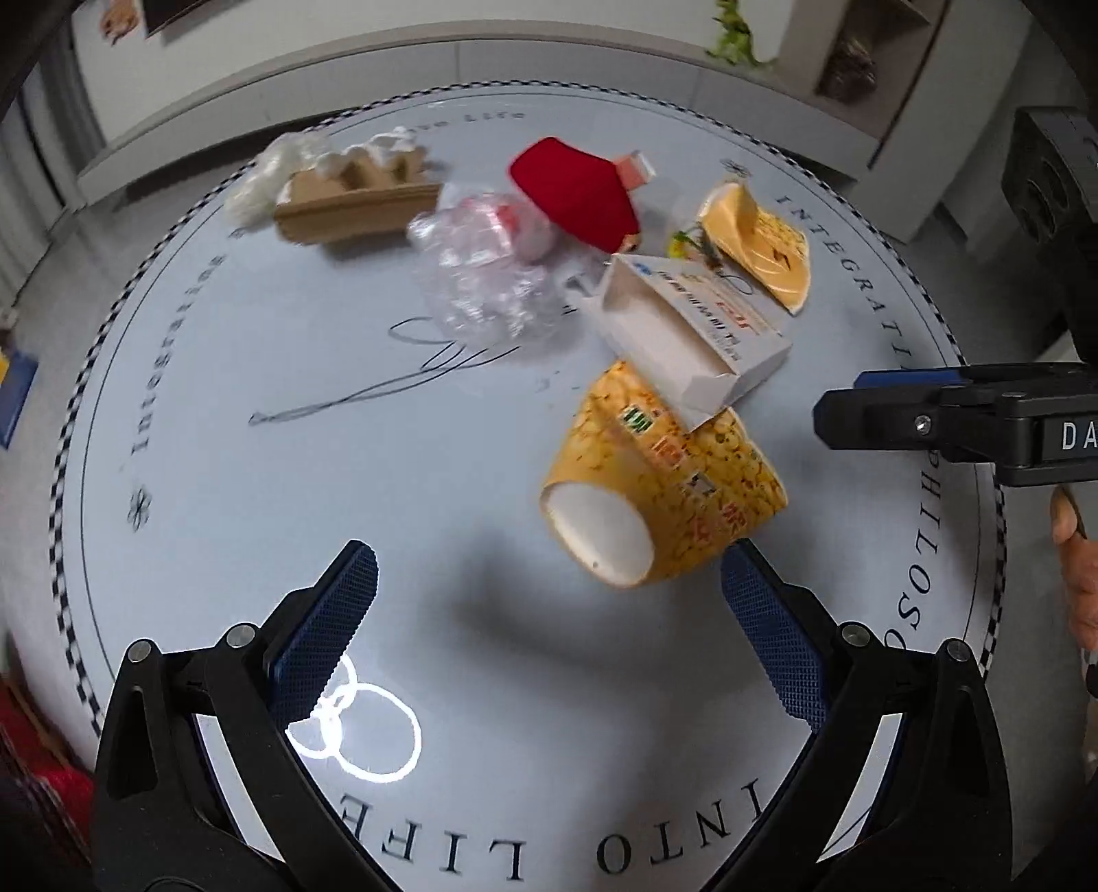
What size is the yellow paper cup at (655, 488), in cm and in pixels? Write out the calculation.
Physical size ≈ 7.5 cm
Opposite edges: (590, 391), (704, 560)
Size in the image = √((704 − 590)² + (560 − 391)²) = 204 px
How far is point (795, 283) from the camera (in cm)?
22.1
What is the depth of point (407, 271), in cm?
22.0
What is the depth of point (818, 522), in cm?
17.5
